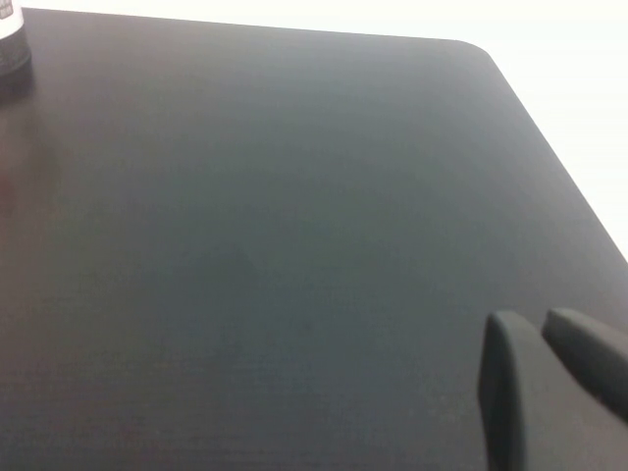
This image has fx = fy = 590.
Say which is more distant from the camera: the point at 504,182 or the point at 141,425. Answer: The point at 504,182.
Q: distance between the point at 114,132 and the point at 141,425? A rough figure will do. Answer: 0.20 m.
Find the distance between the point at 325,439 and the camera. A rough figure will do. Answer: 0.23 m.
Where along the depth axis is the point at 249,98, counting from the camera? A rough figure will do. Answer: 0.42 m.
